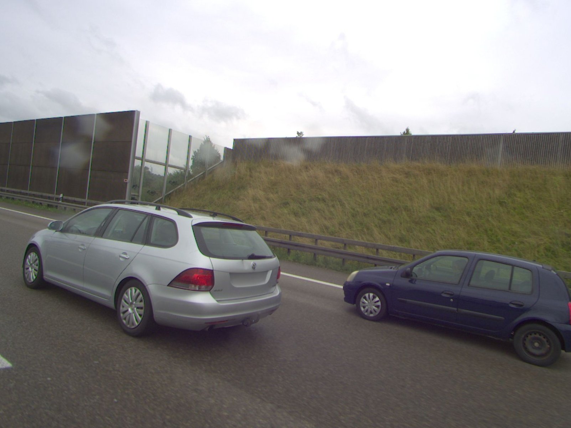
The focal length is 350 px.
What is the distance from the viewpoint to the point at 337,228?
19366 millimetres

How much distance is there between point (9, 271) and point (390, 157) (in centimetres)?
2297

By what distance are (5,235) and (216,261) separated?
35.7 feet

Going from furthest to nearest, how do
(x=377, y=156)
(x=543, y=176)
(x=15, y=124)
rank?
(x=15, y=124)
(x=377, y=156)
(x=543, y=176)

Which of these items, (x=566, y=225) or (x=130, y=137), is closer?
(x=566, y=225)

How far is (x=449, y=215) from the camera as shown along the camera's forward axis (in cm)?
1784

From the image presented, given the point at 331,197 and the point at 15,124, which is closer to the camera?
the point at 331,197

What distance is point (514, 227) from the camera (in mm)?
15704

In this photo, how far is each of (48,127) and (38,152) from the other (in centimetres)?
263

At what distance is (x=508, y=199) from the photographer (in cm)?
1772

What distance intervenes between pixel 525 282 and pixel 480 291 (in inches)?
24.9

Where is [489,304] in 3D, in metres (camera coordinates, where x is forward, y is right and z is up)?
(4.95, 3.00, -1.29)

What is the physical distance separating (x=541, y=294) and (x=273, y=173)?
24127 millimetres

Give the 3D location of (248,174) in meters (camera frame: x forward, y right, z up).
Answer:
(28.63, -2.89, 3.05)

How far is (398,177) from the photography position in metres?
22.3

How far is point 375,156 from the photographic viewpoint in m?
25.8

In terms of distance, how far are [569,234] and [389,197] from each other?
8888mm

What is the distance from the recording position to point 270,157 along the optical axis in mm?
31585

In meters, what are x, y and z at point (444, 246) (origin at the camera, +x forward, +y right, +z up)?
(15.77, 7.33, -1.46)

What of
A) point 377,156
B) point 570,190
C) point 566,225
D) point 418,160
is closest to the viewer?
point 566,225

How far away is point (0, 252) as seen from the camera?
8155 millimetres

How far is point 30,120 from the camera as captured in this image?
1316 inches

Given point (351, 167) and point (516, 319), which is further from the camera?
point (351, 167)
